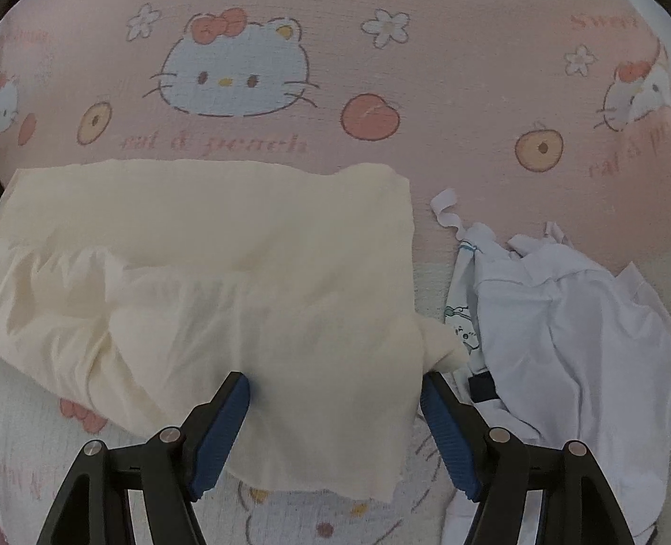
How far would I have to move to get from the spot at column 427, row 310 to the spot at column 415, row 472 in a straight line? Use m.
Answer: 0.135
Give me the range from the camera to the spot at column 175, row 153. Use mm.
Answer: 285
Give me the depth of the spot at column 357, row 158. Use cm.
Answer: 31.2
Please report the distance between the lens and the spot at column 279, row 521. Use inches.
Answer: 5.7
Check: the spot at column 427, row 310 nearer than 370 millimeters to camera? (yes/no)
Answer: yes
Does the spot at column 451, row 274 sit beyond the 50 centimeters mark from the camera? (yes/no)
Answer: no
